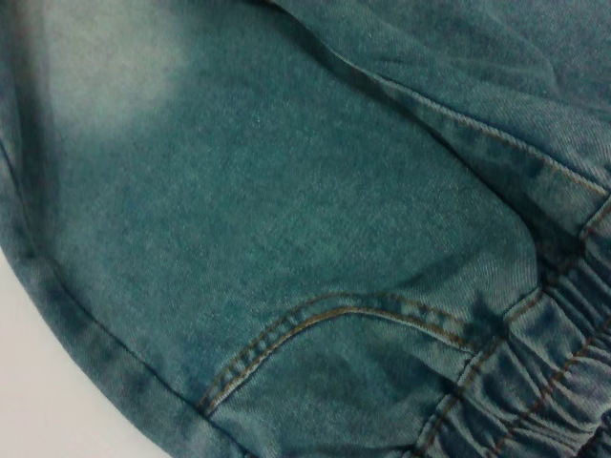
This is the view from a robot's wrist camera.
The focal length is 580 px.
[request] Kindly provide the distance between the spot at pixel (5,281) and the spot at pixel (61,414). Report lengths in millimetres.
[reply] That's roughly 78mm.
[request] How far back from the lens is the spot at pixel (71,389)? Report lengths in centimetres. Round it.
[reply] 27cm, roughly.
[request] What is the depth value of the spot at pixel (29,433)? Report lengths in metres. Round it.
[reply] 0.27m, roughly.
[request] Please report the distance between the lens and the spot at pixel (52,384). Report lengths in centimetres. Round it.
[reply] Roughly 27cm.
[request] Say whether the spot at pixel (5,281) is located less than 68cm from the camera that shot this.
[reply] Yes.
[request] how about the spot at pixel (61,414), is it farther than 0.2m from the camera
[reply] Yes.
